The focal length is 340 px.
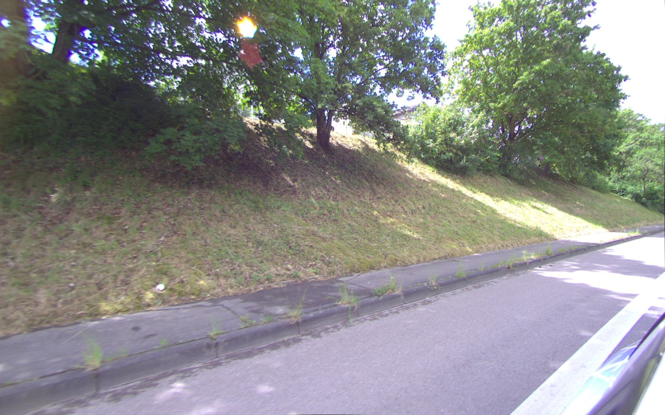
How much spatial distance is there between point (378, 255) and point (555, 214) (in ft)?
52.7

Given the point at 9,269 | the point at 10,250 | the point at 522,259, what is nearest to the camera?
the point at 9,269

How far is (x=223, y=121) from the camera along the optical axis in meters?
7.91

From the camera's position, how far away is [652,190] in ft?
122

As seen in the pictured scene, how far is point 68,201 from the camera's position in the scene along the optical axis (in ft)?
20.8

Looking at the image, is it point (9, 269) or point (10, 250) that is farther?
point (10, 250)

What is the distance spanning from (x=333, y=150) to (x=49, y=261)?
38.5 feet

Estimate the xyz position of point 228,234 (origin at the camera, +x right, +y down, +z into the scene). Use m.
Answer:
(-1.98, 0.59, 6.85)

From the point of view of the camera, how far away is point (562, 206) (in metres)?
22.4

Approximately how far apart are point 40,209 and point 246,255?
3513 mm

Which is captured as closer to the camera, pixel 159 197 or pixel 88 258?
pixel 88 258

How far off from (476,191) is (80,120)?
17.5 m

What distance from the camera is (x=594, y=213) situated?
75.8ft

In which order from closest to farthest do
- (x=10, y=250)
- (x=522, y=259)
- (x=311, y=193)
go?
(x=10, y=250) → (x=522, y=259) → (x=311, y=193)

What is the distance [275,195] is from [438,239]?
476cm

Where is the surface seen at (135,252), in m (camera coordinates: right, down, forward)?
(-2.98, 0.73, 5.34)

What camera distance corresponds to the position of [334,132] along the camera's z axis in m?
17.9

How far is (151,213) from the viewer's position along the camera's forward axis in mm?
6765

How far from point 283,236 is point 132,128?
19.0 feet

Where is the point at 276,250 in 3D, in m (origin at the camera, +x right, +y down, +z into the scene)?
(-1.01, 0.88, 6.78)

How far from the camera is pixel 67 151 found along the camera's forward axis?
7.79 metres

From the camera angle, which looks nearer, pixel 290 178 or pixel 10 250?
pixel 10 250

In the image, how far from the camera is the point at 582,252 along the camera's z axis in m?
11.3
